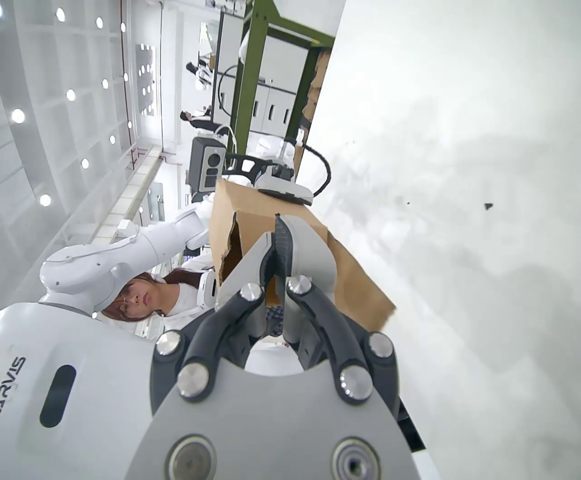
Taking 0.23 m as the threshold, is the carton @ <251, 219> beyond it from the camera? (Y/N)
N
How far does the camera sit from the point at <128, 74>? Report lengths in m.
Estimated at 5.37 m.
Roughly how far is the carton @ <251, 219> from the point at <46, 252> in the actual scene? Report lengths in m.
Somewhere around 5.50 m.
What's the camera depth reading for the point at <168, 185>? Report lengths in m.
Estimated at 6.21 m.
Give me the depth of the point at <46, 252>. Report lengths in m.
I'd estimate 3.63 m.
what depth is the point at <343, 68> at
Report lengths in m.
Maybe 0.46 m.
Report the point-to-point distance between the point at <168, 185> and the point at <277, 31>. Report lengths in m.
Close to 6.37 m.
